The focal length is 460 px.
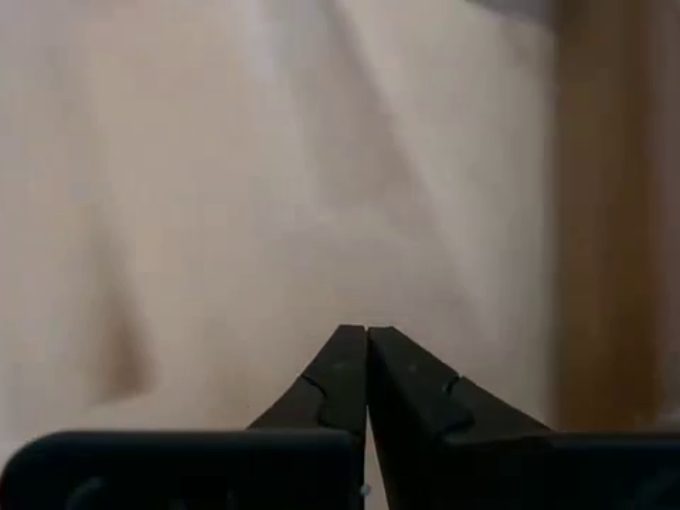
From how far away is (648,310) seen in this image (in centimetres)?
13.1

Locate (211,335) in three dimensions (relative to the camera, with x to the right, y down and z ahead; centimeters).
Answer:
(-3.8, 2.4, 13.5)

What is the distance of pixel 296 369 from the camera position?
13.1 centimetres

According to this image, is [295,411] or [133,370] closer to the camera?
[295,411]

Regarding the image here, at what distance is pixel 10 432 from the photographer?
131 millimetres

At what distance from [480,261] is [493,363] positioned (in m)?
0.03

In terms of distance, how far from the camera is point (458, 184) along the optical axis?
14.1cm

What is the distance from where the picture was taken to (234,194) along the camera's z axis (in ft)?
0.47

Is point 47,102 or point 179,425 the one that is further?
point 47,102

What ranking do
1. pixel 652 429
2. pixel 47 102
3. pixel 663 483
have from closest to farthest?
pixel 663 483, pixel 652 429, pixel 47 102

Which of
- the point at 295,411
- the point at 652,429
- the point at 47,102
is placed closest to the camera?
the point at 295,411

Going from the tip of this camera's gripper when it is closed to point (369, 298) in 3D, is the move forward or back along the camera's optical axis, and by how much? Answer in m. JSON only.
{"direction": "forward", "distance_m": 0.026}

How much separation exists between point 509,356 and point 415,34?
4.18 inches

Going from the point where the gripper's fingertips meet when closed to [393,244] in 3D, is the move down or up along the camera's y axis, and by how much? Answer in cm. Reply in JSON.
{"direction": "up", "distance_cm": 2.2}

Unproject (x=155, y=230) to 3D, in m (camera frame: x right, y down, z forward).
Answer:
(-0.058, -0.008, 0.142)

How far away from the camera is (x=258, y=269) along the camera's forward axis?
138 millimetres

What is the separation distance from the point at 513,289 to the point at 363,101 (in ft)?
0.24

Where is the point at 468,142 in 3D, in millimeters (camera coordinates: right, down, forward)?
(39, -35, 144)

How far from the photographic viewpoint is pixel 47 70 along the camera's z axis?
156 millimetres

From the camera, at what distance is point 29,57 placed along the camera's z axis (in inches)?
6.20

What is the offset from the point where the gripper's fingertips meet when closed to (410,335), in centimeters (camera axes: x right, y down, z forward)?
(1.4, 0.4, 2.3)

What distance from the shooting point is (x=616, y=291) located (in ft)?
0.43

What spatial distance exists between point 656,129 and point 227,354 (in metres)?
0.14

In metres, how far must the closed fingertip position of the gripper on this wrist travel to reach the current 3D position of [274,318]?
0.04
